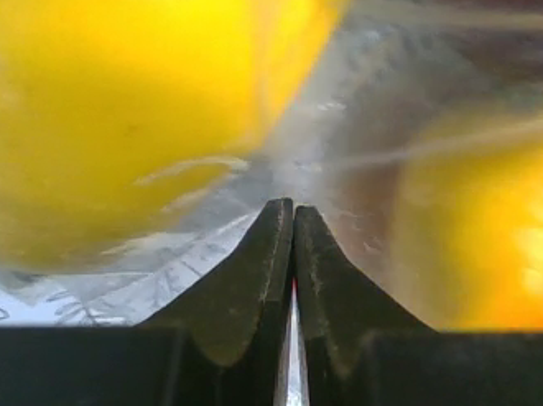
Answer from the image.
Now determine: the point at (216, 32) or the point at (433, 344), which is farther from the camera?
The point at (216, 32) is further away.

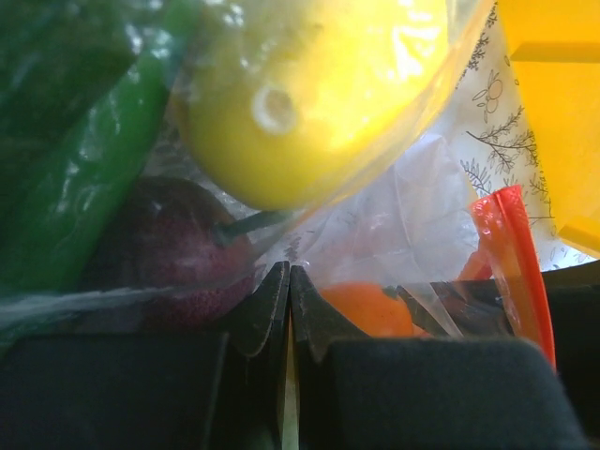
Now determine: the point at (366, 212) or the point at (157, 223), which is farther from the camera?
The point at (366, 212) is further away.

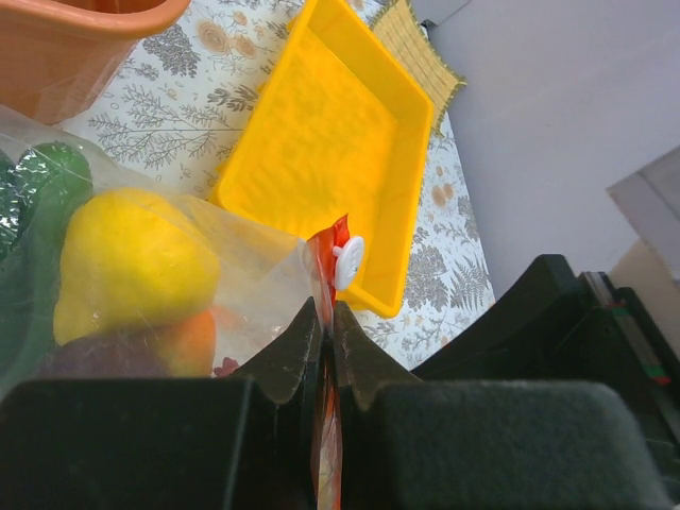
Now determine: the point at (429, 459) or the point at (257, 64), which is farther from the camera?
The point at (257, 64) is further away.

